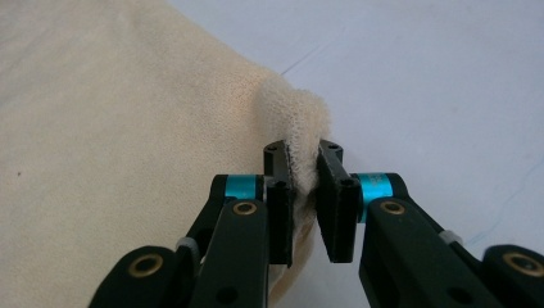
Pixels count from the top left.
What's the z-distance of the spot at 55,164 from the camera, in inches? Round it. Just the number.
6
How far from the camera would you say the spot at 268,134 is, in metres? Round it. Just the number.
0.14
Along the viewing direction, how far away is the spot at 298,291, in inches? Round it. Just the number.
4
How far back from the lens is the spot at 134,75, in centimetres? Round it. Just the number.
19
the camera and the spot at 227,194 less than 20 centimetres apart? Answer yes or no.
yes
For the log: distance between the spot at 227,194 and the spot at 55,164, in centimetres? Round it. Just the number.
13
